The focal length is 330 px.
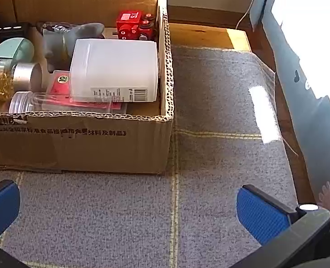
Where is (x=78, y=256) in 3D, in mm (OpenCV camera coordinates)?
(-69, 102, 261)

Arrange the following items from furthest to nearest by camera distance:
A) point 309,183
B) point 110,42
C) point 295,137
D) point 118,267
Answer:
1. point 295,137
2. point 309,183
3. point 110,42
4. point 118,267

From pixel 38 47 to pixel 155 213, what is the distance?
0.896ft

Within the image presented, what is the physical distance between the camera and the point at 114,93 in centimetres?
31.7

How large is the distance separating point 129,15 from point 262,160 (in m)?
0.253

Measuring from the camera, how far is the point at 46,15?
1.437 ft

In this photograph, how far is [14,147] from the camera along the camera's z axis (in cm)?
27.7

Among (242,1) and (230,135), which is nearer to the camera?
(230,135)

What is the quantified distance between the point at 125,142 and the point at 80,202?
0.072 m

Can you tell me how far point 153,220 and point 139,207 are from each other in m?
0.018

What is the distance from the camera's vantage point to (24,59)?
0.373 metres

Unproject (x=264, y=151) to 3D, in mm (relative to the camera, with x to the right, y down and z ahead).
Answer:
(107, 20, 354)

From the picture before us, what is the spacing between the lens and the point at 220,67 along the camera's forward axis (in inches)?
17.35

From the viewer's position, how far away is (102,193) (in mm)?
302

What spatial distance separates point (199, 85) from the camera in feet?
1.353

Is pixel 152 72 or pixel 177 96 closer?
pixel 152 72

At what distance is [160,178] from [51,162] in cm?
10.2

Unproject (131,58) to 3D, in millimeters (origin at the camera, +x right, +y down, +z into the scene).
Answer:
(-32, -73, 320)

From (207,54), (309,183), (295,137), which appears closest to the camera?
(207,54)

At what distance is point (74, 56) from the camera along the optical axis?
315mm

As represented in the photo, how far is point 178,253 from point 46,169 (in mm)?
143

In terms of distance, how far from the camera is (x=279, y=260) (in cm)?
6.7

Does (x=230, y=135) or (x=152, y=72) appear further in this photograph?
(x=230, y=135)
